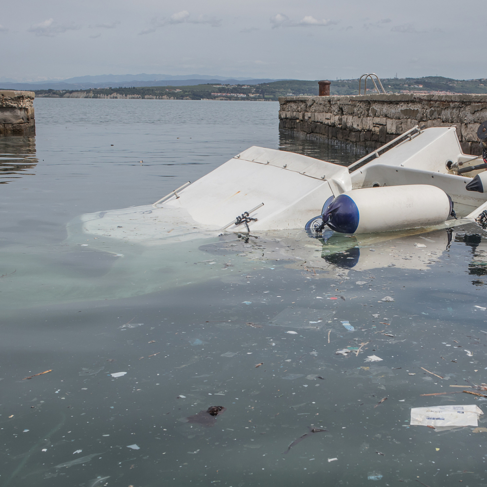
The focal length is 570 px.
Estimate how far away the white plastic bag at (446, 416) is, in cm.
245.5
